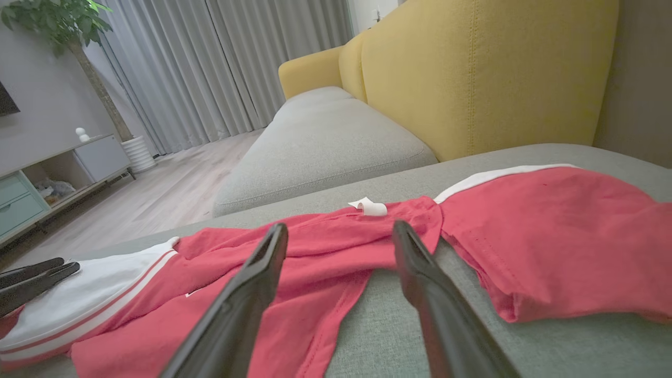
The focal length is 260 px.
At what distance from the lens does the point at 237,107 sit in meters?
3.424

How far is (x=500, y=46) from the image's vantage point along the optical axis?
17.17 inches

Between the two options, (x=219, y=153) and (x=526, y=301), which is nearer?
(x=526, y=301)

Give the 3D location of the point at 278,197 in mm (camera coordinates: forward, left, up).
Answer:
(591, 133, 30)

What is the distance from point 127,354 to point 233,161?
236.6cm

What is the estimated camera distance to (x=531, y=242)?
0.177m

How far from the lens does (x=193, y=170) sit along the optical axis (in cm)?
241.8

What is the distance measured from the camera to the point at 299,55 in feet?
10.542

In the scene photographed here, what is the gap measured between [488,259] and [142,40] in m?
4.200

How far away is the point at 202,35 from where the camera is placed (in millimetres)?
3002

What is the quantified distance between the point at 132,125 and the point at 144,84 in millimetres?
533

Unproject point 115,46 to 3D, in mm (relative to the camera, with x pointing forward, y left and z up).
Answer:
(2942, 2636, 1961)

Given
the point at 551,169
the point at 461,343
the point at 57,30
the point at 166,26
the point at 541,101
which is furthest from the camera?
the point at 166,26

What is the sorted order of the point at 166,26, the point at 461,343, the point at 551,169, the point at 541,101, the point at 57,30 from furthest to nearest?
the point at 166,26, the point at 57,30, the point at 541,101, the point at 551,169, the point at 461,343

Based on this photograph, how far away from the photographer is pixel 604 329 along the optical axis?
5.85 inches

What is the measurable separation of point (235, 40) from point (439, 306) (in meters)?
3.851

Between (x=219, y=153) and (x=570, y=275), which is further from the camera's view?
(x=219, y=153)

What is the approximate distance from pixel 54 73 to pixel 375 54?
3159mm

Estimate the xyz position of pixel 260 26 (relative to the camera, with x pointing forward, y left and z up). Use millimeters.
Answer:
(3022, 903, 2191)

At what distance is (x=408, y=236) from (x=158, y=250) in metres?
0.289

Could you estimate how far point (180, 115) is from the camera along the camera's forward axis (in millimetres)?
3394

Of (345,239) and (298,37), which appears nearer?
(345,239)

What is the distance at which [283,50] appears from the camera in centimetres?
316.7
